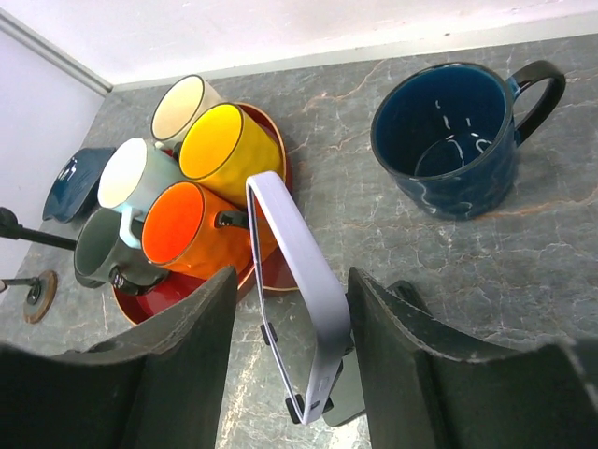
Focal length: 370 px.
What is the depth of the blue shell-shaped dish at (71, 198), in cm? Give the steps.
True size: about 14.5 cm
Edges: (64, 222), (90, 148)
Apparent size = sqrt((90 - 64)^2 + (222 - 148)^2) = 78 px
Depth = focal length * true size / apparent size = 370 * 14.5 / 78 = 68.8 cm
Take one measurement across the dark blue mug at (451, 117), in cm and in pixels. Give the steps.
True size: about 9.1 cm
Edges: (397, 87), (516, 153)
Apparent size = sqrt((516 - 397)^2 + (153 - 87)^2) = 136 px
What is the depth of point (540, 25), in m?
0.319
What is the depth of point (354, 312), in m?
0.130
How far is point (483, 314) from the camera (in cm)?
25.8
